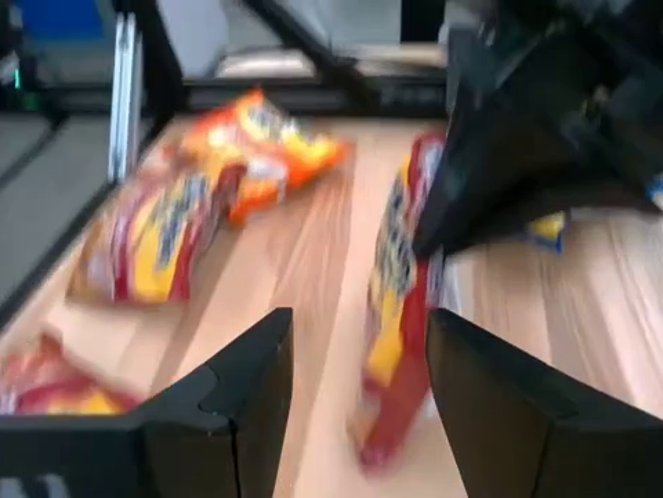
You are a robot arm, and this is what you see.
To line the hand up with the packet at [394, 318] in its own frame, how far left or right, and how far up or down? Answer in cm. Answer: Right 1.7 centimetres, down 2.7 centimetres.
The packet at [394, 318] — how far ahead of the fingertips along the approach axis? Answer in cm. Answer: 5.3 centimetres.
